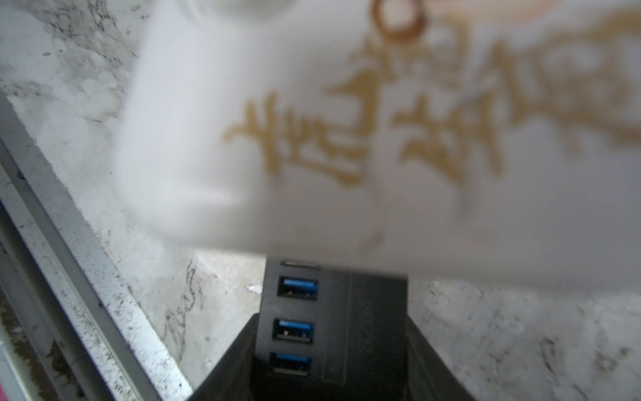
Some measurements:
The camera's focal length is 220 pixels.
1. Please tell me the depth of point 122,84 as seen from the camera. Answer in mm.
About 136 mm from the camera.
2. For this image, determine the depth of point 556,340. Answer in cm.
Estimated at 9.4 cm.
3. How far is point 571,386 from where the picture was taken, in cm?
9.0 cm from the camera.
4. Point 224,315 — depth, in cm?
It's roughly 10.6 cm from the lens.
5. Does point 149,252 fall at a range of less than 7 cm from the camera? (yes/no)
No
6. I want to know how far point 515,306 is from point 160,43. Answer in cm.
About 22.9 cm.
